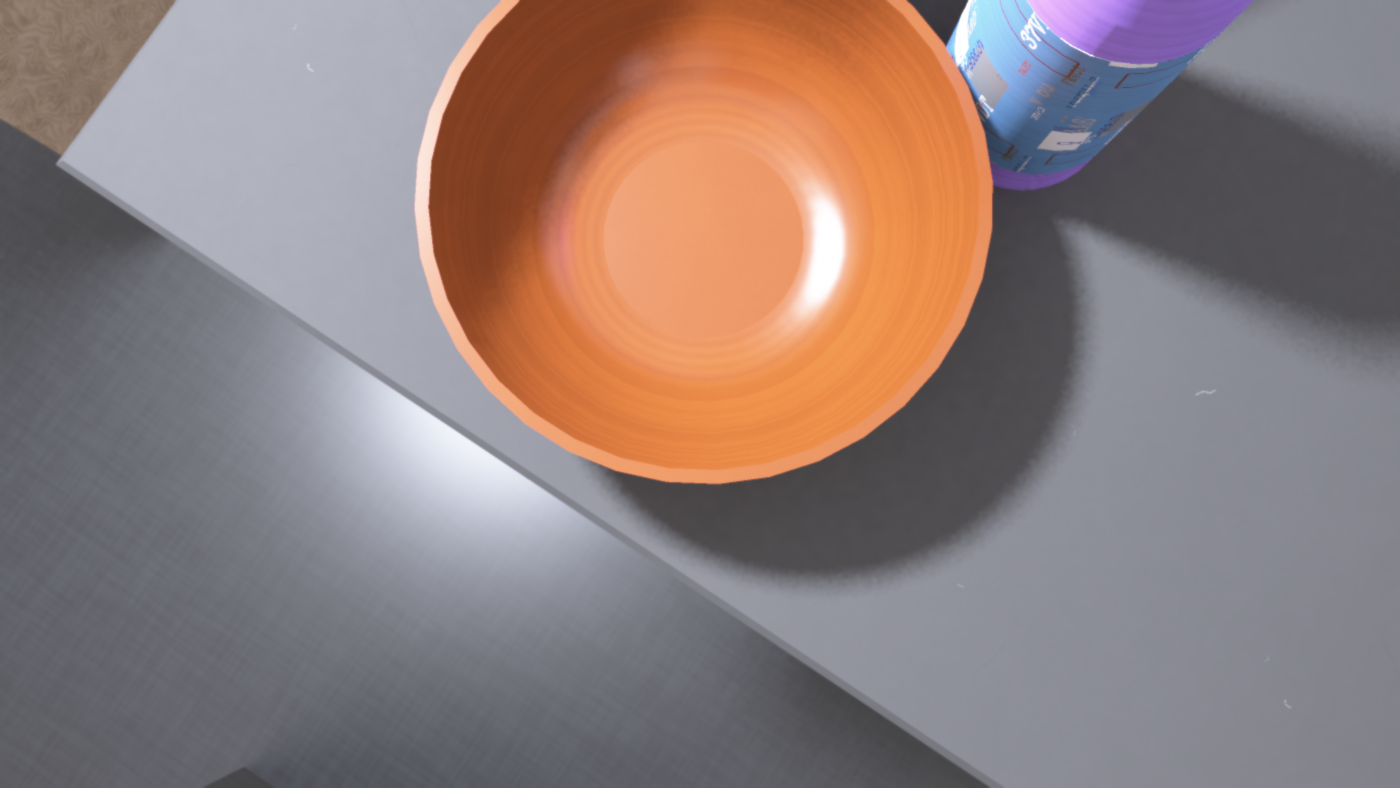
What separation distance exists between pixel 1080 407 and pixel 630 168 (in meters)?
0.132

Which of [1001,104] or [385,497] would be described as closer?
[1001,104]

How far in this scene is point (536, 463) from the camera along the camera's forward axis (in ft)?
1.097

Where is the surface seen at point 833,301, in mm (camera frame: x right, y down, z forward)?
(34, -24, 332)

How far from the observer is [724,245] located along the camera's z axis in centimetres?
33.7

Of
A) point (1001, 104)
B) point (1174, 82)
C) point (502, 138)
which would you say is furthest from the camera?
point (1174, 82)

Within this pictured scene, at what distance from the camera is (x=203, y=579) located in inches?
42.06

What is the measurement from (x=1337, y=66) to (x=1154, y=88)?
0.355ft

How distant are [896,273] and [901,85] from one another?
1.79 inches

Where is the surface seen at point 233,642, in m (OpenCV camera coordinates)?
(-0.382, 0.203, 1.062)

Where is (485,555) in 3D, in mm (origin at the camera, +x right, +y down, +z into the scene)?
(-177, 133, 1071)

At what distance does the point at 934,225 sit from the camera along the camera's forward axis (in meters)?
0.313

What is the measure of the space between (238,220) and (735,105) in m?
0.134

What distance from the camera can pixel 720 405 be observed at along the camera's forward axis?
12.70 inches

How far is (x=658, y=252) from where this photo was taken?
337mm

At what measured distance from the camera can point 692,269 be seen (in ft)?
1.103

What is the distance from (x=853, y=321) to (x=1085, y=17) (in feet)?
0.343

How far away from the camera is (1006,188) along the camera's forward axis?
1.125 feet

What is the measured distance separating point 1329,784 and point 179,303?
98.8cm

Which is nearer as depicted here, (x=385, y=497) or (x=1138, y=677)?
(x=1138, y=677)

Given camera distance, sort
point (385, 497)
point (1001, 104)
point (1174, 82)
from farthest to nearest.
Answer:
1. point (385, 497)
2. point (1174, 82)
3. point (1001, 104)

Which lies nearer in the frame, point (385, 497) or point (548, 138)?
point (548, 138)

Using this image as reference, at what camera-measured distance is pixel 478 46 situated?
0.298m
